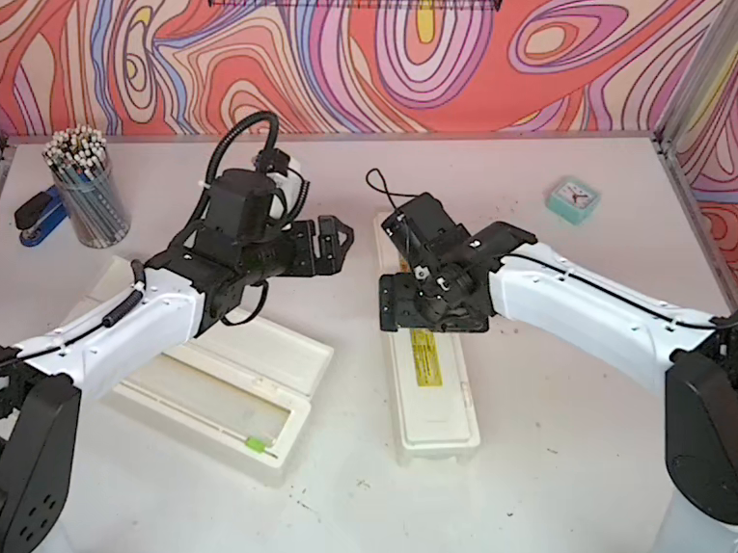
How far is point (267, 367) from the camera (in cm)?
87.9
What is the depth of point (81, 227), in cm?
104.9
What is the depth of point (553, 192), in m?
1.124
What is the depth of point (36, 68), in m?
1.153
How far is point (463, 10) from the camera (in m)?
1.093
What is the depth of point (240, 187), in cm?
68.7
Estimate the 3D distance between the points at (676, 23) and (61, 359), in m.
1.039
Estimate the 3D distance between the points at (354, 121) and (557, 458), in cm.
63.1
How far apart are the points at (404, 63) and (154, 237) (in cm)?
49.2
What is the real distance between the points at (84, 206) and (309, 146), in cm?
42.0
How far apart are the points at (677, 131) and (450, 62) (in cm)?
42.9
